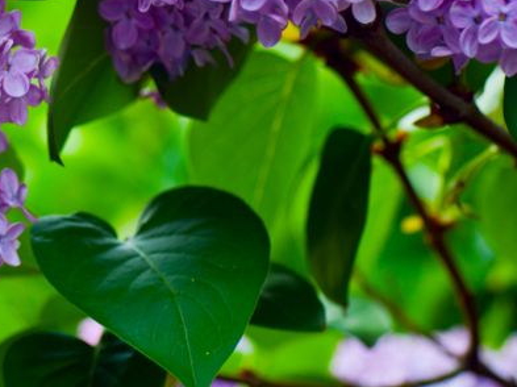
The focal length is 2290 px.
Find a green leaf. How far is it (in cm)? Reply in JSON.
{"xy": [163, 275], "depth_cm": 62.3}
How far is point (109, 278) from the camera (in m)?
0.621
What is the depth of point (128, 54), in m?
0.664
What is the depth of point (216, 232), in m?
0.649
